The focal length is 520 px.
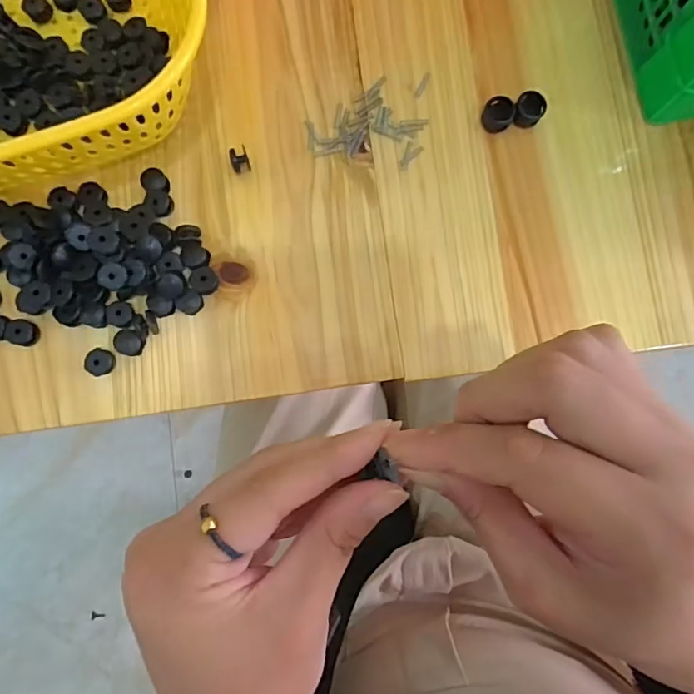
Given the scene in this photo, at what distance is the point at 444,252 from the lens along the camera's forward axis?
0.28 metres

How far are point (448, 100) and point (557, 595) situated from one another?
256 millimetres

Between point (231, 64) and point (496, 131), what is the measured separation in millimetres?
153

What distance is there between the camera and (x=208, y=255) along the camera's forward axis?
0.27 m

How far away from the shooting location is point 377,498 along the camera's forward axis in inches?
6.34

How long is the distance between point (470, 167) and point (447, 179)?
0.01 meters

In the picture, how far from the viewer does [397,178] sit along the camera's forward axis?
287mm

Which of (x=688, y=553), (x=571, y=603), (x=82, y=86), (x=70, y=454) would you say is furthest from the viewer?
(x=70, y=454)

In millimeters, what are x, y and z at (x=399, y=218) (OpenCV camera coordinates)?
(29, -71, 285)

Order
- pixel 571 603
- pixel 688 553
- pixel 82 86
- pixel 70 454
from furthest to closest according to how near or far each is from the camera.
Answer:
pixel 70 454, pixel 82 86, pixel 571 603, pixel 688 553

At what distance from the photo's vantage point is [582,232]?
11.24 inches

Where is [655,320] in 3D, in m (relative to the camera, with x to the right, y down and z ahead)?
(0.168, -0.014, 0.282)

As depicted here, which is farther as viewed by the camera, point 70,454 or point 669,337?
point 70,454

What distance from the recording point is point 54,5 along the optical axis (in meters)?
0.28

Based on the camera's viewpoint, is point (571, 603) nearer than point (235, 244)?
Yes

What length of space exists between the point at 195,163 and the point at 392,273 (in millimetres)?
124

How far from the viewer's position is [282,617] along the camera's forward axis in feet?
0.50

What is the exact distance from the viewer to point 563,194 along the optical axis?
28.7 cm

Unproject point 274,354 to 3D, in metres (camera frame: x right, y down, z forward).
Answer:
(-0.039, 0.004, 0.275)

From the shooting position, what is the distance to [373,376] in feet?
0.91

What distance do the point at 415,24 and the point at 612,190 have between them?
0.481 feet

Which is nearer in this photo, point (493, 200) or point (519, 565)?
point (519, 565)

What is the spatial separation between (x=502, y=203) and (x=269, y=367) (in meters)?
0.16
